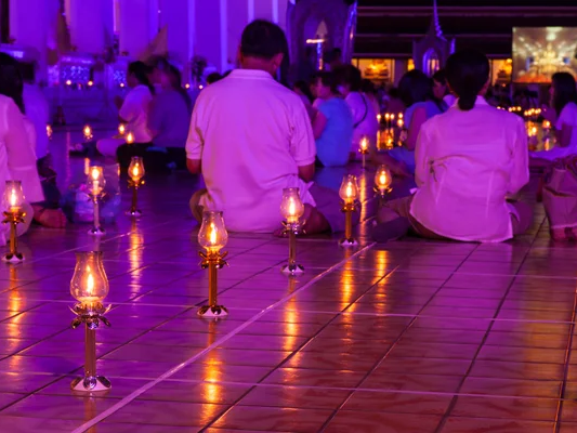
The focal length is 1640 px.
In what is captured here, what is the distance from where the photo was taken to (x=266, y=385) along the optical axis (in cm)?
493

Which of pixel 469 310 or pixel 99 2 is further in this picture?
pixel 99 2

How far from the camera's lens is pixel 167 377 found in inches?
199

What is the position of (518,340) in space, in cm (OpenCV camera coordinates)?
(80, 43, 574)

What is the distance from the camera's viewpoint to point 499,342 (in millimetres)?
5692

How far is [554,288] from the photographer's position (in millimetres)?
7137

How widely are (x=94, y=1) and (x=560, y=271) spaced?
85.4 ft

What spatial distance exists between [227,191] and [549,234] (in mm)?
1917

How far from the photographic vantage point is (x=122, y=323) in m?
6.11

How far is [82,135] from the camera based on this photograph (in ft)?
77.2

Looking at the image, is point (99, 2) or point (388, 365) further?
point (99, 2)

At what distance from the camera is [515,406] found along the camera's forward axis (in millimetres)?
4626

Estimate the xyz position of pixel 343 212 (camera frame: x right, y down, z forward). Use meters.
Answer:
(0.32, -0.02, 9.61)

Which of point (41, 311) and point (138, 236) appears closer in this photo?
point (41, 311)

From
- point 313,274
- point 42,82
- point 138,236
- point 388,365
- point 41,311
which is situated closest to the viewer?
point 388,365

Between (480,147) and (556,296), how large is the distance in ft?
6.67

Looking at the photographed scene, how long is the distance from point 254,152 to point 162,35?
28.1m

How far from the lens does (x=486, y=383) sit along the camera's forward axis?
16.3ft

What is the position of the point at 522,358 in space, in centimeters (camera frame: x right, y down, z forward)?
(77, 47, 538)

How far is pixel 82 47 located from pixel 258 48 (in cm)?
2368

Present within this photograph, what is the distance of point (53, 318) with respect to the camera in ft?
20.3

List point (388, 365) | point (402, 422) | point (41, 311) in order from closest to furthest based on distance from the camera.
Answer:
1. point (402, 422)
2. point (388, 365)
3. point (41, 311)

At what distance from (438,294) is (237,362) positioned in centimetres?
177
